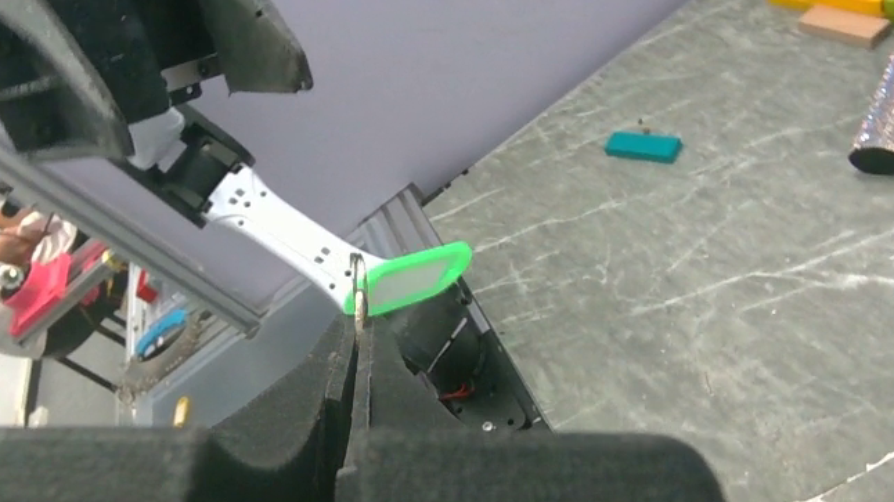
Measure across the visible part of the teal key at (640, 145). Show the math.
Real size ≈ 7.8 cm
Edges: (605, 142), (679, 150)
Size in the image = √((679 − 605)² + (150 − 142)²) = 74 px
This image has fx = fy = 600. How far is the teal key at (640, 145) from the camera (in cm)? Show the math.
Distance = focal length × real size / size in the image = 600 × 7.8 / 74 = 63.2 cm
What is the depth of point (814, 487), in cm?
40.9
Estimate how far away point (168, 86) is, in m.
0.242
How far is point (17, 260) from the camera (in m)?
1.287
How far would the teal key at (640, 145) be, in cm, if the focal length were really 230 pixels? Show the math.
Distance = focal length × real size / size in the image = 230 × 7.8 / 74 = 24.2 cm
